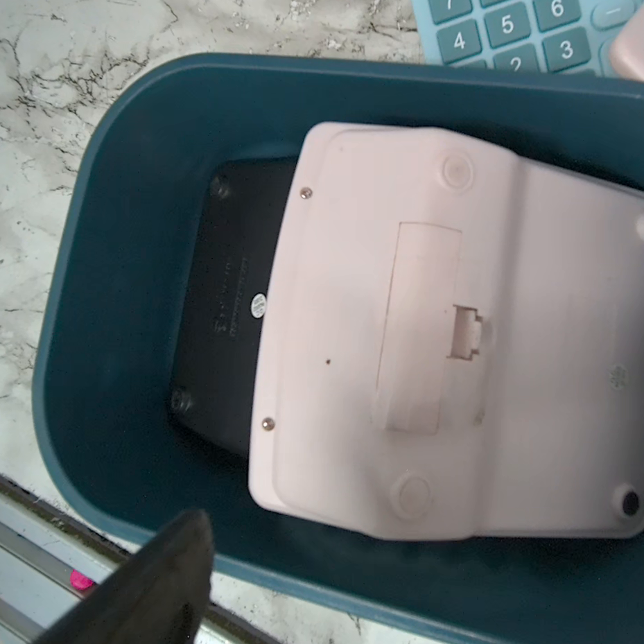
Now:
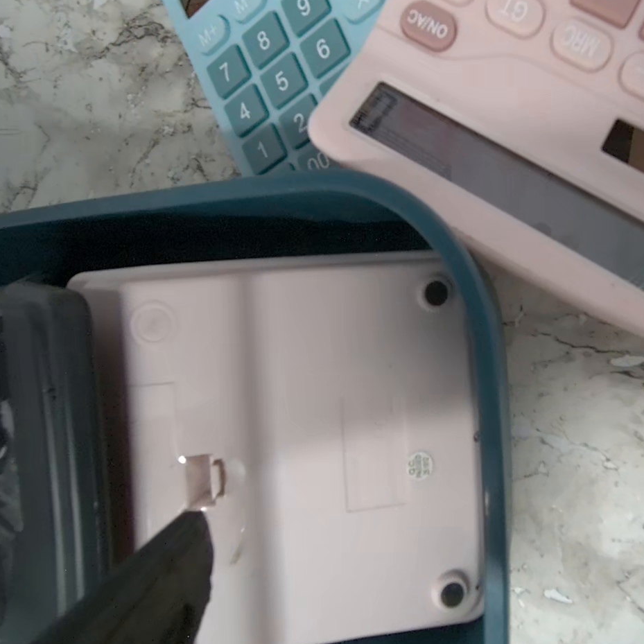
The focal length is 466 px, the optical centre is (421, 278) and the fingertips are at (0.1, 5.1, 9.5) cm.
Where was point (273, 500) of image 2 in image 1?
[505, 373]
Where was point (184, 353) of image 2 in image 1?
[473, 208]
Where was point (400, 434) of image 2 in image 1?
[608, 343]
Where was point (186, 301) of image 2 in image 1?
[483, 161]
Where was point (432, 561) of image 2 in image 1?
[617, 469]
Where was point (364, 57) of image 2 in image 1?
out of view
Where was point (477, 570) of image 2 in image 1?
out of view
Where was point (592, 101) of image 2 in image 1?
out of view
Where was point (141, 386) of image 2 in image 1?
[434, 226]
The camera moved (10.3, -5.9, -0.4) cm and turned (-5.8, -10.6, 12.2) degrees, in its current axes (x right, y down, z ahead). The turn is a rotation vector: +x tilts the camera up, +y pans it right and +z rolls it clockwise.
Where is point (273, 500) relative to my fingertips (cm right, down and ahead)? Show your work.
Same point in image 1: (505, 373)
Lens distortion: small
Corrected for the turn = (505, 373) rotated by (5.8, 10.6, -12.2) degrees = (610, 299)
Disparity in x = 610 − 273 = 337 px
Pixels from centre = 610 − 421 = 189 px
Depth = (focal length × move right − pixels from centre × move ahead) ÷ disparity = (466 × 10.3 − 189 × (-0.4)) ÷ 337 = (4799.8 − (-75.6)) ÷ 337 = 4875.4 ÷ 337 = 14.5 cm
Right of the camera ≈ -4.6 cm
Down from the camera ≈ 6.5 cm
From the fingertips = (right, down, depth) − fingertips = (-4.6, 6.5, 14.5) − (0.1, 5.1, 9.5) = (-4.7, 1.4, 5.0) cm
Between the fingers? no
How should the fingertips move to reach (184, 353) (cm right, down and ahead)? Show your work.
Same point in image 1: (473, 208)
Lens distortion: small
Corrected for the turn = (473, 208) rotated by (5.8, 10.6, -12.2) degrees = (542, 136)
Disparity in x = 542 − 184 = 358 px
Pixels from centre = 542 − 421 = 121 px
Depth = (focal length × move right − pixels from centre × move ahead) ÷ disparity = (466 × 10.3 − 121 × (-0.4)) ÷ 358 = (4799.8 − (-48.4)) ÷ 358 = 4848.2 ÷ 358 = 13.5 cm
Right of the camera = (x − centre x) × depth ÷ focal length = (184 − 421) × 13.5 ÷ 466 = -6.9 cm
Down from the camera = (y − centre y) × depth ÷ focal length = (353 − 278) × 13.5 ÷ 466 = 2.2 cm
From the fingertips = (right, down, depth) − fingertips = (-6.9, 2.2, 13.5) − (0.1, 5.1, 9.5) = (-7.0, -2.9, 4.0) cm
Between the fingers? no
